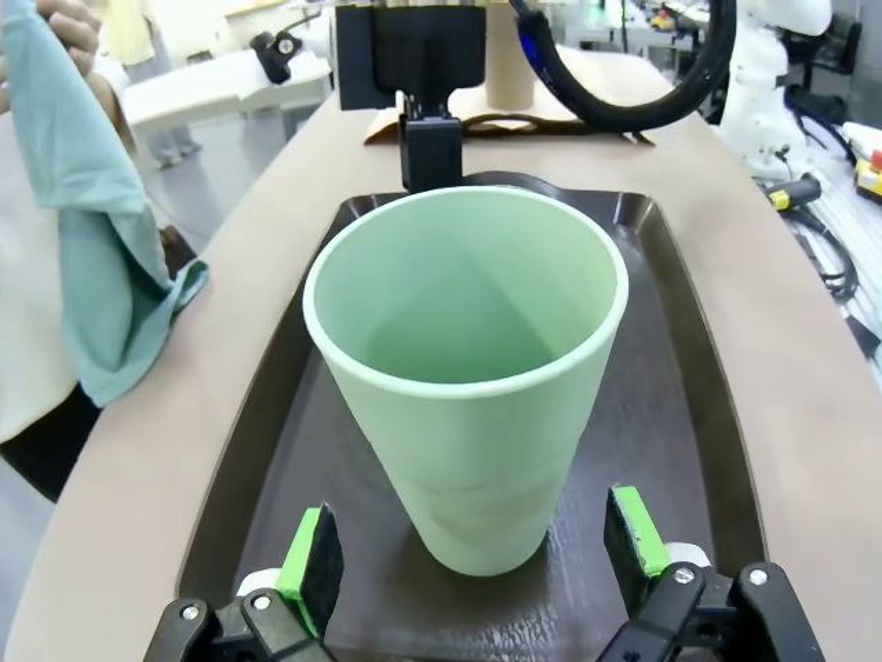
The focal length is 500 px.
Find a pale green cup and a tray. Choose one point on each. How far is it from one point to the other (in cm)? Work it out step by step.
Pale green cup: pixel (463, 309), depth ~ 19.2 cm
Tray: pixel (663, 428), depth ~ 27.3 cm
Difference in the image plane ~ 13.8 cm
Depth difference = 27.3 - 19.2 = 8.1 cm
Straight-line distance = sqrt(difference in the image plane**2 + depth difference**2) = sqrt(13.8**2 + 8.1**2) = 16.0 cm
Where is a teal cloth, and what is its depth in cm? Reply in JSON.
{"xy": [124, 302], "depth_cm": 35.8}
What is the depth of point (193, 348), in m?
0.366
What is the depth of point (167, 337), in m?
0.378
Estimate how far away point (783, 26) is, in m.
0.592
